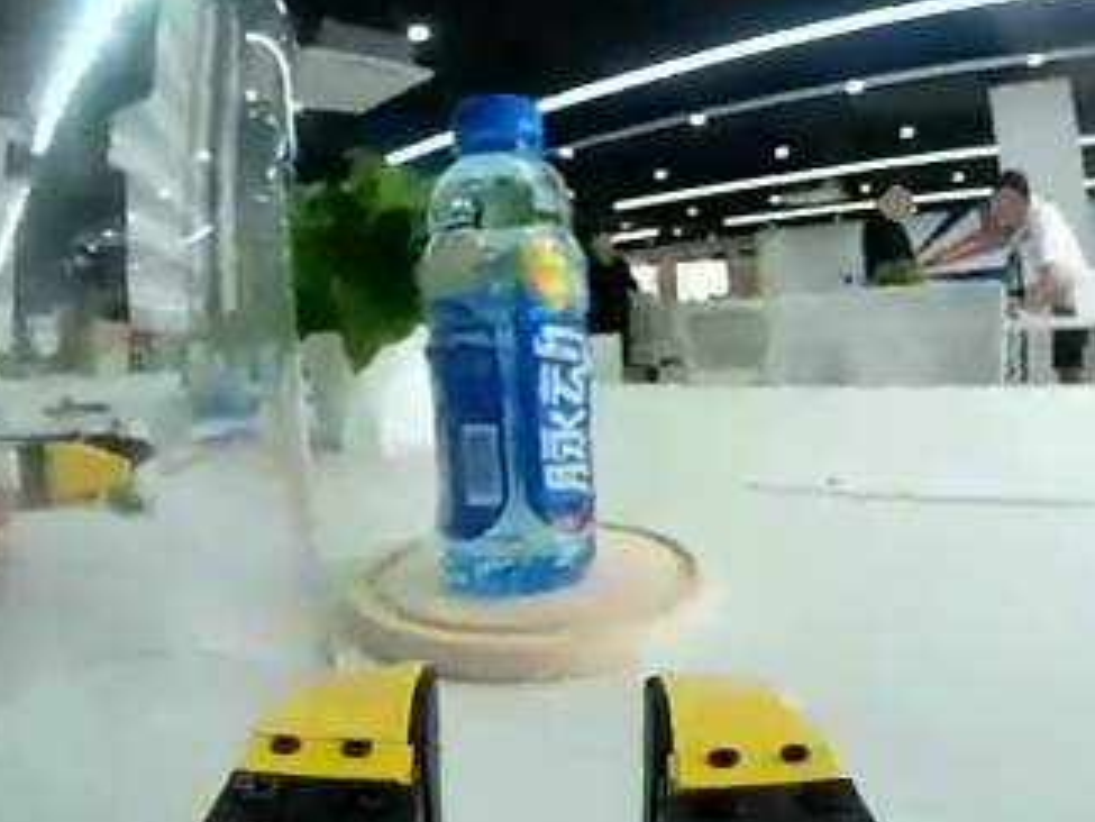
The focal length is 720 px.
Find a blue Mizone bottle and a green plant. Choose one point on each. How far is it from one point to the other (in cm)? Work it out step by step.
Blue Mizone bottle: at (503, 277), depth ≈ 27.5 cm
Green plant: at (362, 224), depth ≈ 66.5 cm
Gap across the image ≈ 18.1 cm
Depth gap = 66.5 - 27.5 = 39.0 cm
Straight-line distance = √(gap across the image² + depth gap²) = √(18.1² + 39.0²) = 43.0 cm
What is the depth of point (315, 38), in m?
3.629
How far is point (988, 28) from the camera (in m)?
3.586
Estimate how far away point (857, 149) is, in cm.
512.1
